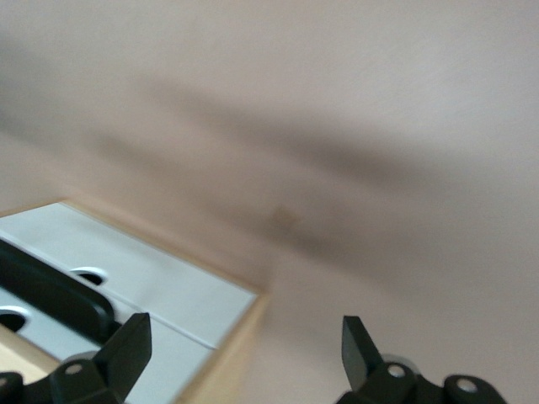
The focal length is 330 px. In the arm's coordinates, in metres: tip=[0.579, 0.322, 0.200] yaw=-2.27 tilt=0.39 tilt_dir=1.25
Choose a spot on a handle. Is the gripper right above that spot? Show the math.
Handle: pixel (51, 289)
Spot straight below the gripper: (327, 213)
Error right in the image ≈ -0.218 m
Error up in the image ≈ -0.049 m
Image right, in the arm's axes = (cos(yaw), sin(yaw)) = (cos(-2.27), sin(-2.27)) = (-0.644, -0.765)
Image up, in the arm's axes = (-sin(yaw), cos(yaw)) = (0.765, -0.644)
Move = error right * image right + error up * image up = -0.218 * (-0.644, -0.765) + (-0.049) * (0.765, -0.644) = (0.103, 0.198) m
Target = tip + move = (0.579, 0.322) + (0.103, 0.198) = (0.682, 0.520) m
Length of the move = sqrt(0.103^2 + 0.198^2) = 0.223 m
Lined up (within 0.02 m)? 0.223 >= 0.02, so no
